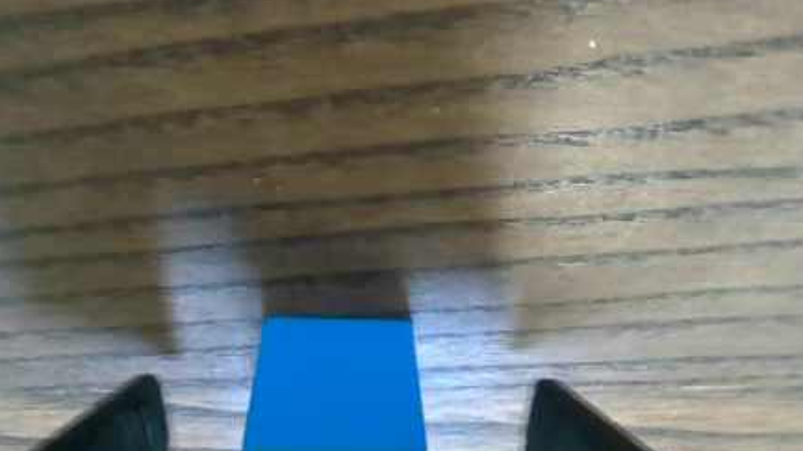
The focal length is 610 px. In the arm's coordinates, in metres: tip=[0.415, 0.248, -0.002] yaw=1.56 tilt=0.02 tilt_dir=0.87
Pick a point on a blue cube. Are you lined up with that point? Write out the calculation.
Blue cube: pixel (332, 427)
Where the gripper would land: (349, 408)
Offset right in the picture ≈ -0.002 m
Offset up in the picture ≈ 0.009 m (measured parallel to the ground, though from here the point appears below the landing spot)
Picture right, in the arm's axes = (cos(yaw), sin(yaw)) = (cos(1.56), sin(1.56)) = (0.011, 1.000)
Picture up, in the arm's axes = (-sin(yaw), cos(yaw)) = (-1.000, 0.011)
Move = offset right × picture right + offset up × picture up = -0.002 × (0.011, 1.000) + 0.009 × (-1.000, 0.011) = (-0.009, -0.002) m
New position = tip + move = (0.415, 0.248) + (-0.009, -0.002) = (0.406, 0.246) m
Distance to move = √((-0.009)² + (-0.002)²) = 0.009 m
Lined up (within 0.02 m)? 0.009 < 0.02, so yes
